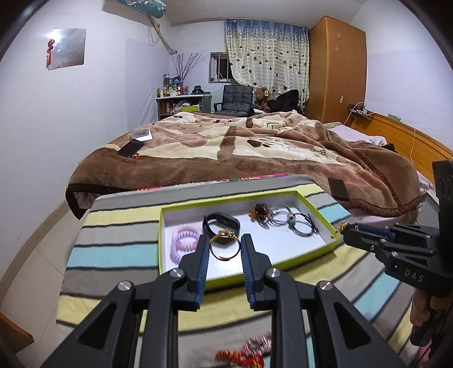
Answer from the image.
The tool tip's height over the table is 5 inches.
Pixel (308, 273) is 0 inches above the table.
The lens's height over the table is 9 inches.
